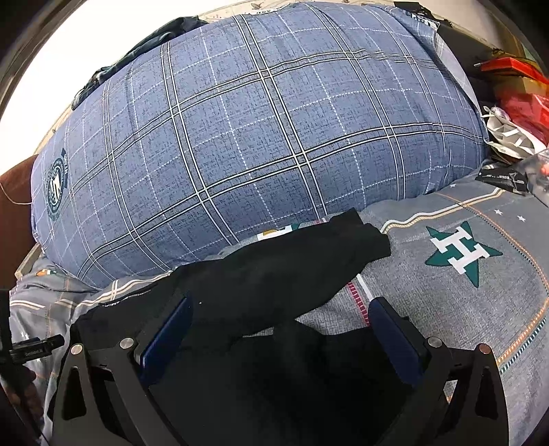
Prompt: Estimate depth: the pants at pixel x=268, y=285. (in mm) No need to be exact.
Response: Close to 207 mm.

Prompt: Next, the distance between the large blue plaid pillow at pixel x=261, y=137 and the point at x=347, y=234. (in mm) No need to be exact.
Response: Close to 187 mm.

Prompt: please estimate depth for the large blue plaid pillow at pixel x=261, y=137
(in mm) No need to be exact.
Response: The depth is 290 mm.

Prompt: Guess how far the point at x=347, y=234 is from the lens. (in mm) No need to be exact.
Response: Around 240 mm.

Prompt: ok so the point at x=324, y=371 and the point at x=213, y=160, which one is further away from the camera in this shot
Response: The point at x=213, y=160 is more distant.

Prompt: Estimate how far from the lens the point at x=140, y=169 is. (in mm) No need to be exact.
Response: 292 mm from the camera.

Prompt: Estimate depth: the point at x=396, y=255. (in mm) No need to be exact.
Response: 201 mm or so.

